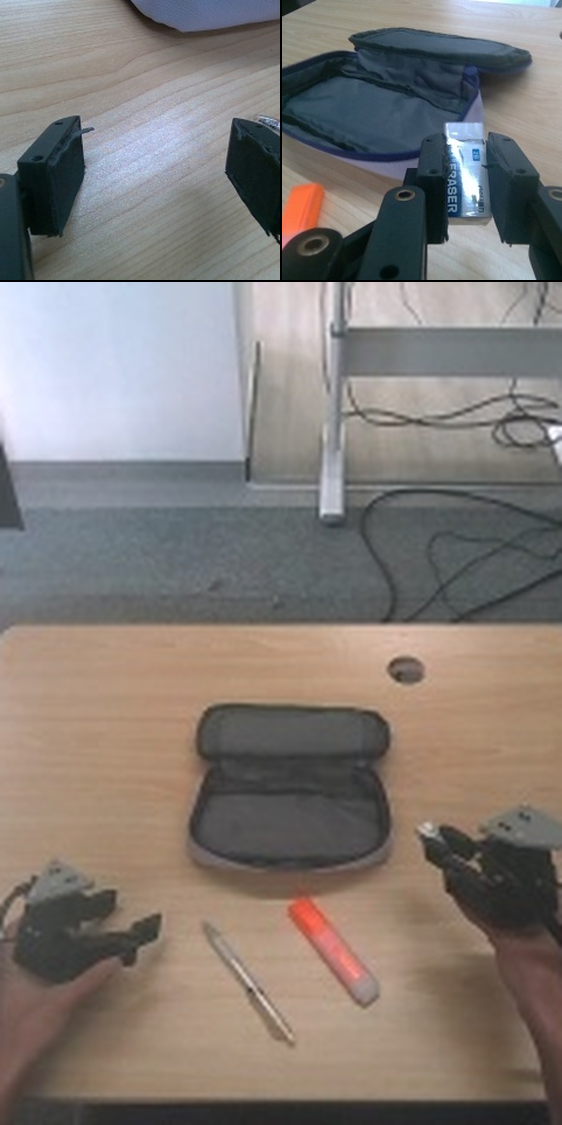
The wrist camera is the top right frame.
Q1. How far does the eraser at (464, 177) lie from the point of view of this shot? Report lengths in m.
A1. Approximately 0.094 meters.

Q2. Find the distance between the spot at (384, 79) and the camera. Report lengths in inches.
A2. Its depth is about 11.8 inches.

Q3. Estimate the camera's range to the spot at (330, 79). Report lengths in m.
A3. 0.318 meters, roughly.

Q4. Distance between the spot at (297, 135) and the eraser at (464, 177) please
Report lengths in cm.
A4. Around 16.7 centimeters, point to point.

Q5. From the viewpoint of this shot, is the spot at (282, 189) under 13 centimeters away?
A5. no

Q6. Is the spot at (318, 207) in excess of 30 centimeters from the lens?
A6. no

